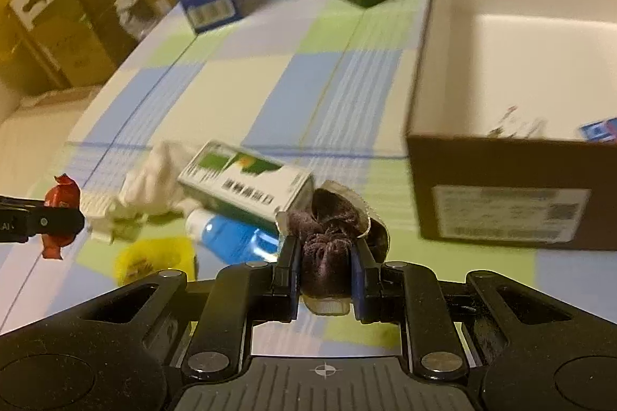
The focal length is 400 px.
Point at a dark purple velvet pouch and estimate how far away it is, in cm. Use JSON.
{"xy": [328, 235], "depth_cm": 13.4}
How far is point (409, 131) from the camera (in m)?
0.225
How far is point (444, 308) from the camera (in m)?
0.074
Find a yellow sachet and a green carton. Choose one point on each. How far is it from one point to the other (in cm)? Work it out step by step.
Yellow sachet: at (150, 254), depth: about 32.6 cm
Green carton: at (246, 182), depth: about 34.2 cm
Gap in the image plane: about 11.0 cm
Depth gap = 34.2 - 32.6 = 1.6 cm
Distance = sqrt(gap in the image plane^2 + depth gap^2) = sqrt(11.0^2 + 1.6^2) = 11.1 cm
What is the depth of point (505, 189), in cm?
22.6
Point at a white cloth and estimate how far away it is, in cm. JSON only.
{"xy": [150, 181], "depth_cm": 35.7}
